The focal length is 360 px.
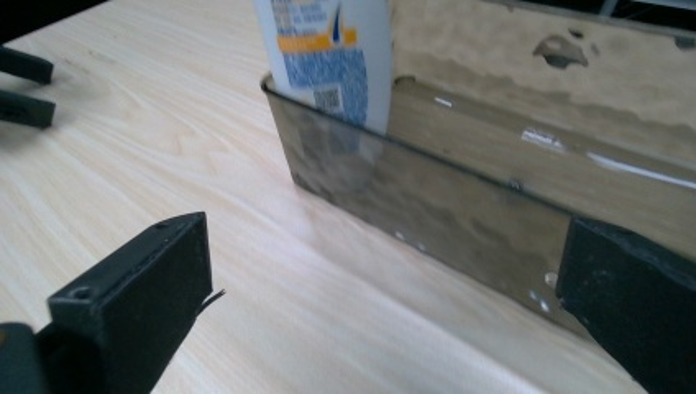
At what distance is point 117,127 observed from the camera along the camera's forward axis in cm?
30.4

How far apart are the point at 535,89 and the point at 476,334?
17.9cm

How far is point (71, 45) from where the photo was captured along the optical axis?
41.2 cm

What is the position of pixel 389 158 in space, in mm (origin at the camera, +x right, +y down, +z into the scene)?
(19, -17, 162)

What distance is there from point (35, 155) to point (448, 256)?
12.98 inches

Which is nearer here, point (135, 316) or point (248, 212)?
point (135, 316)

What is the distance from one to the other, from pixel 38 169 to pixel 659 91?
1.419 ft

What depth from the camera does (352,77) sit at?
0.174 meters

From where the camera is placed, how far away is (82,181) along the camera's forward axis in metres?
0.264

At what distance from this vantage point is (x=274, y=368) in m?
0.171

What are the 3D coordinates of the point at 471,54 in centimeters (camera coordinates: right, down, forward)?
(9.3, -10.6, 26.6)

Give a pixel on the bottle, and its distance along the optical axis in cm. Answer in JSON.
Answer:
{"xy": [329, 56], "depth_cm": 16.5}

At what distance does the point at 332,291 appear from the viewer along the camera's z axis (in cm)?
19.4

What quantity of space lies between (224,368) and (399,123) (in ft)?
0.662

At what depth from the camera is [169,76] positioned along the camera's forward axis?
34.8 cm

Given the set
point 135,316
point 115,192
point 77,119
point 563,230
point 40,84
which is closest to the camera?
point 135,316

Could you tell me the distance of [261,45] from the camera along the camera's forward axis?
374 mm

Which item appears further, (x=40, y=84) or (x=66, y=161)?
(x=40, y=84)
